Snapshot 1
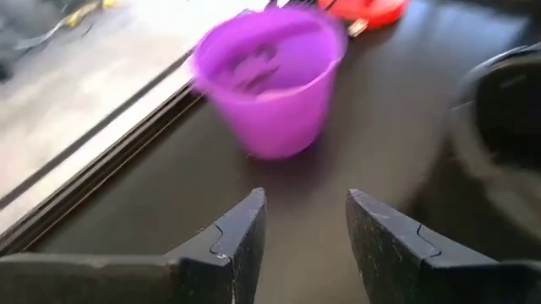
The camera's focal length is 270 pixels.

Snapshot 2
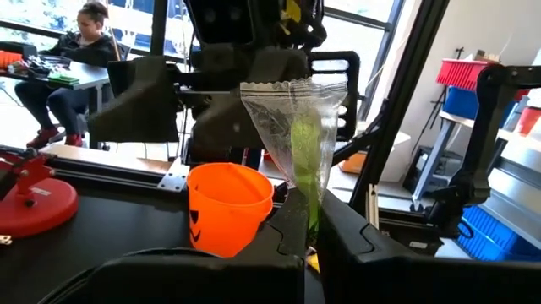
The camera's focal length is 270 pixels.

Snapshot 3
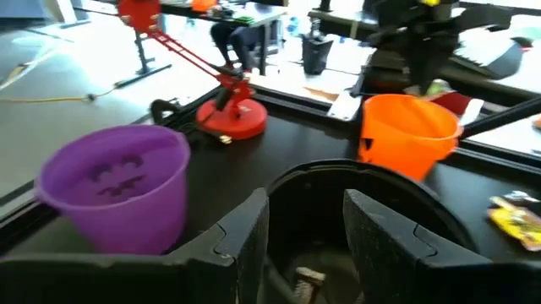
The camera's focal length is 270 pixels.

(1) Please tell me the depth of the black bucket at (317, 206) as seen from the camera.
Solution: About 308 mm from the camera.
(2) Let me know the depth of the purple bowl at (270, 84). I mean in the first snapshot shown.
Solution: Roughly 371 mm from the viewpoint.
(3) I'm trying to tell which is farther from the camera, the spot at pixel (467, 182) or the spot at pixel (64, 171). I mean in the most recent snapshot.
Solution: That would be the spot at pixel (467, 182).
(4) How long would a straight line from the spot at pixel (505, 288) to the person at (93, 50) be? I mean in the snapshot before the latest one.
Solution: Close to 2837 mm.
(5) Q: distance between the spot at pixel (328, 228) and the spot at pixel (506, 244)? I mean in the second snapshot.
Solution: Roughly 2537 mm in a straight line.
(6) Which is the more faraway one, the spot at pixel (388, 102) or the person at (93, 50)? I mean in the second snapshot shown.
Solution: Probably the person at (93, 50).
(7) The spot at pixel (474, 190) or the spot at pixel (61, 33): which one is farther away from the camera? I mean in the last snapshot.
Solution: the spot at pixel (61, 33)
